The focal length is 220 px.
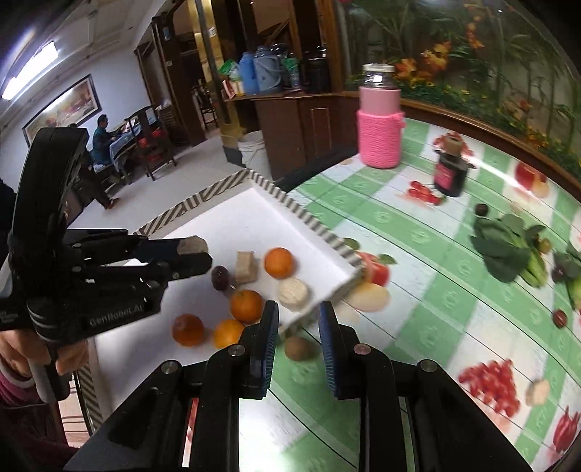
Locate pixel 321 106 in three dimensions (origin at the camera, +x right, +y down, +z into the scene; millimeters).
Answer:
(152, -867, 1147)

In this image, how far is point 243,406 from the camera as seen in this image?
0.151 metres

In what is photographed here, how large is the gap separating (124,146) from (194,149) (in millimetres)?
1158

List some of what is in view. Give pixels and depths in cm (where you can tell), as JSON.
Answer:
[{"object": "tray", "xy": [225, 217], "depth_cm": 29.8}, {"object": "dark jar", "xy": [450, 174], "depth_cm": 27.0}, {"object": "pale fruit", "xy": [537, 391]}, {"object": "small brown fruit", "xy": [298, 348], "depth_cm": 17.7}, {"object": "pink-sleeved jar", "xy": [380, 120], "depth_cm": 29.3}]

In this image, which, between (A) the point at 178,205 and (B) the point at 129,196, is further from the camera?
(B) the point at 129,196

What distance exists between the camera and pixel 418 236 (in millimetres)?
248

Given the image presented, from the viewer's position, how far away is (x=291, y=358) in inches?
6.94

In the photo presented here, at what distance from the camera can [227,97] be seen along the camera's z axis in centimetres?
152.2

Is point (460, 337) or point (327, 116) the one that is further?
point (327, 116)

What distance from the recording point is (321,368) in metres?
0.170

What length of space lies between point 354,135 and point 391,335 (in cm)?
133.5

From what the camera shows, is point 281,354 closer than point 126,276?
No

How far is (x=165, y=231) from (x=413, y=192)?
37.8 cm

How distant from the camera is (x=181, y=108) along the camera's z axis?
2638 millimetres

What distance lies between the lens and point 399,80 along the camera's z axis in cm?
81.7

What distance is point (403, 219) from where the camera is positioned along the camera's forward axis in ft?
0.893

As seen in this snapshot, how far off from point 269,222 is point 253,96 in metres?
1.490

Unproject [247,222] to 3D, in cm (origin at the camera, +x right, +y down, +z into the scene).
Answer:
(-6.5, -3.6, 28.8)
